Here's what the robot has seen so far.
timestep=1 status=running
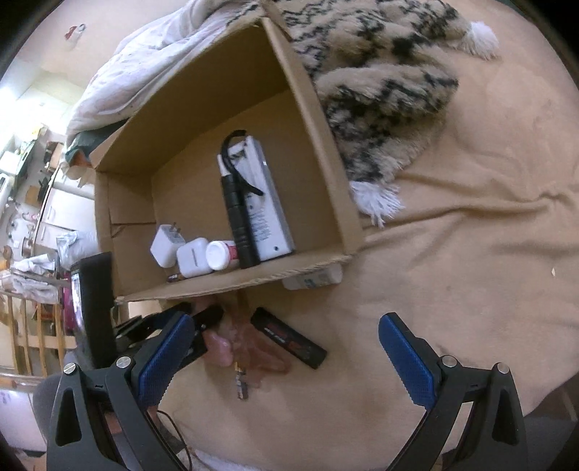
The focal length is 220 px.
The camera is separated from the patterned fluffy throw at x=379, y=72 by 13.3cm.
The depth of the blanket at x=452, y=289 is 13.7cm.
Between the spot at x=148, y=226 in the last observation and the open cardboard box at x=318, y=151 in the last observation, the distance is 29.3cm.
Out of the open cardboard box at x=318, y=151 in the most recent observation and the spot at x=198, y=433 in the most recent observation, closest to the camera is the open cardboard box at x=318, y=151 in the most recent observation.
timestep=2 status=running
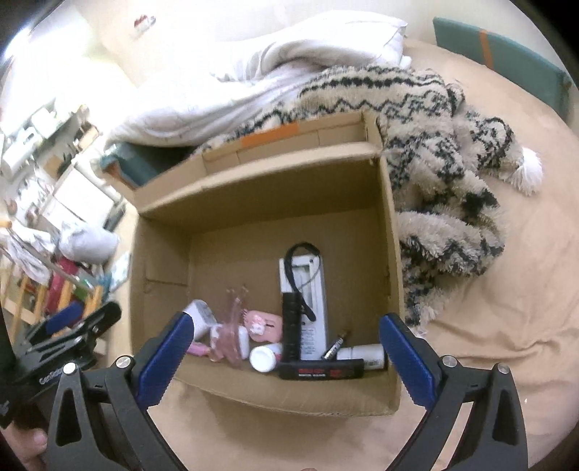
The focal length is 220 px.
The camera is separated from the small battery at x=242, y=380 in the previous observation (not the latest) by 20.3cm.
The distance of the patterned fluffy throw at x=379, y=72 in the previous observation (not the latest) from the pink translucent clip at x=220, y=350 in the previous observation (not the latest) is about 31.4cm.
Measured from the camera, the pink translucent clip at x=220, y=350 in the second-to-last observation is 21.7cm away.
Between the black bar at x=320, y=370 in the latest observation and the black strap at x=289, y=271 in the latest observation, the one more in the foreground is the black bar.
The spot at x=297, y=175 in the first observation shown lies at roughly 20.3cm from the camera.
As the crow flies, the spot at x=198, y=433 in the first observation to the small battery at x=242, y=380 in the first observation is 14.8cm.
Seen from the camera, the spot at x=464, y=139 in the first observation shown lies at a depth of 14.3cm.
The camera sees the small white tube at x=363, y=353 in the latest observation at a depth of 19.1cm.
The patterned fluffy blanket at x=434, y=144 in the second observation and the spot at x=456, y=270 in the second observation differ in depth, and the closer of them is the spot at x=456, y=270 in the second observation.
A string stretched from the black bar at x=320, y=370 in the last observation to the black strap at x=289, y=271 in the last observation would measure 10.6cm.
